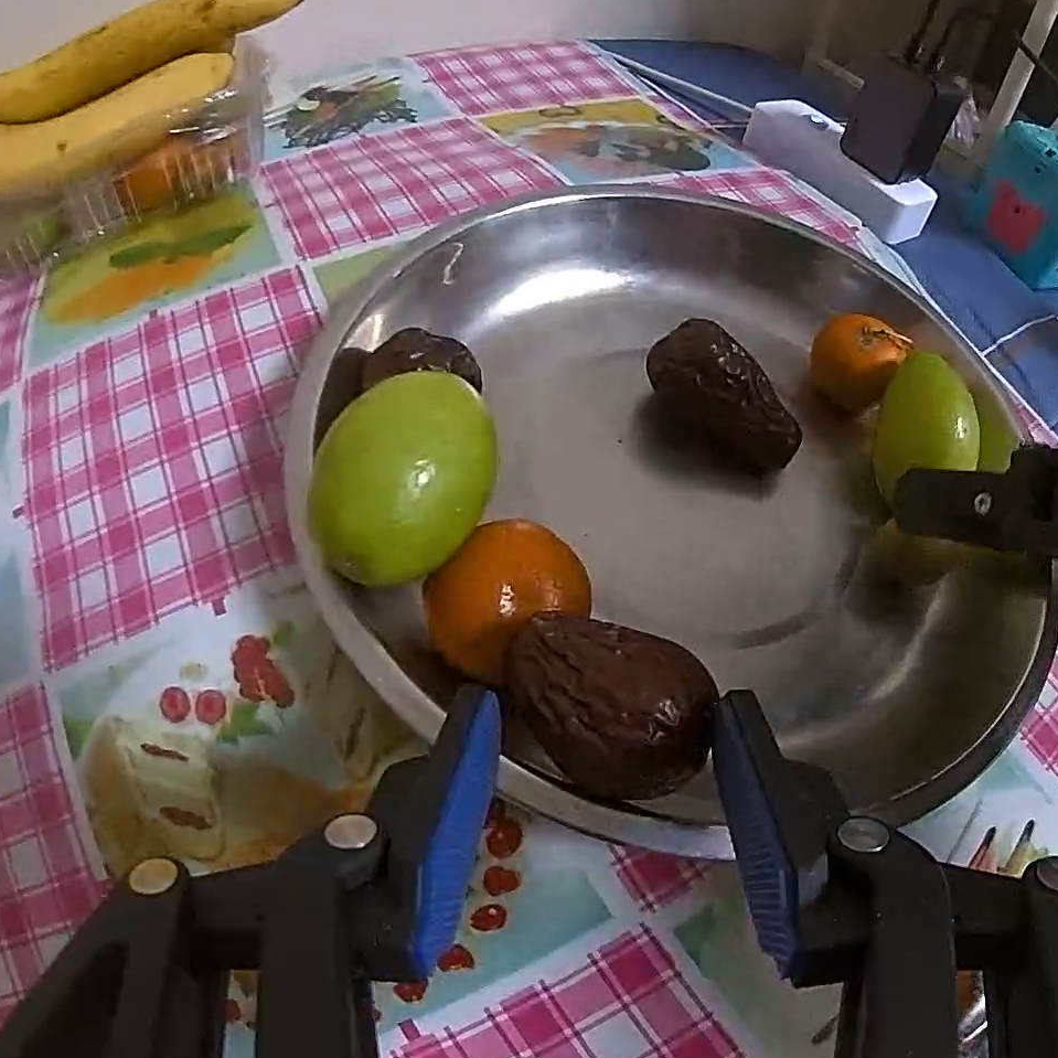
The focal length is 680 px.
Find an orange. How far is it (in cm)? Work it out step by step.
Location: (510, 574)
Endpoints: (434, 646), (566, 545)
Size in the image = sqrt((566 - 434)^2 + (646 - 545)^2) = 166 px
Actual size: about 3.7 cm
Depth = focal length * actual size / size in the image = 680 * 3.7 / 166 = 15.2 cm
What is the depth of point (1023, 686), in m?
0.147
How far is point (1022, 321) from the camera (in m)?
0.292
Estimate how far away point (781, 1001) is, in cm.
12.6
